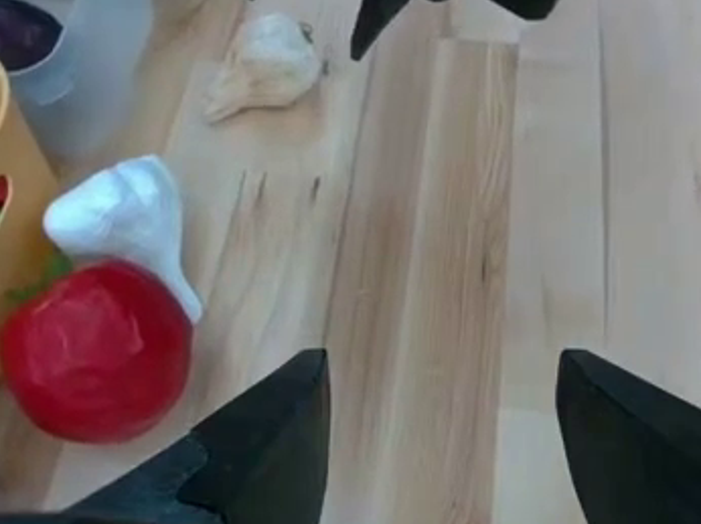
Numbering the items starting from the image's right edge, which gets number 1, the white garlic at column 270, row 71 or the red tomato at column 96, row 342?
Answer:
the white garlic
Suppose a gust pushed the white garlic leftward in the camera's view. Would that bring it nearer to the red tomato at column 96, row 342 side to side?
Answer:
yes
